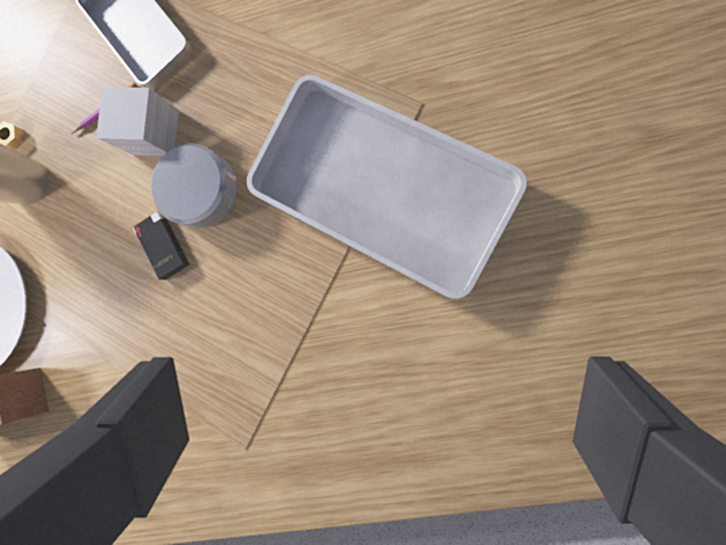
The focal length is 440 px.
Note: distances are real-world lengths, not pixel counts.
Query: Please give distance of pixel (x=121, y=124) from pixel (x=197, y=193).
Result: 10 cm
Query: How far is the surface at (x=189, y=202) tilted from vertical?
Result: 90°
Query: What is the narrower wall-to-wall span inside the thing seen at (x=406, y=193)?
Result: 12 cm
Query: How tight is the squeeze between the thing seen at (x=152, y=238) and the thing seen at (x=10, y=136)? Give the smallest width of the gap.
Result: 19 cm
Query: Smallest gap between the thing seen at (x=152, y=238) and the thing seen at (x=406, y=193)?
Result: 11 cm
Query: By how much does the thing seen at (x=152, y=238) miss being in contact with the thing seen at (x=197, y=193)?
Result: 1 cm
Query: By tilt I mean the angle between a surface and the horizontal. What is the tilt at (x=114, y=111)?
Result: 0°
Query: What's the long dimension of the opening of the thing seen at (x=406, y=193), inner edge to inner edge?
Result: 24 cm
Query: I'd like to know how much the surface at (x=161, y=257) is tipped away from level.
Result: 0°
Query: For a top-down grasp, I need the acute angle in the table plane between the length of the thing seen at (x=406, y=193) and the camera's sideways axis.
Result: 28°
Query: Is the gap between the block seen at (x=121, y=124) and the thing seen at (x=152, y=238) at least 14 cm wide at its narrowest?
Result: Nope
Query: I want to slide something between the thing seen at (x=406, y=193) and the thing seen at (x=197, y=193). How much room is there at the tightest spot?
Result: 2 cm
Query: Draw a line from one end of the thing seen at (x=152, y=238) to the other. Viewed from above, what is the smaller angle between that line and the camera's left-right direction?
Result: 60°
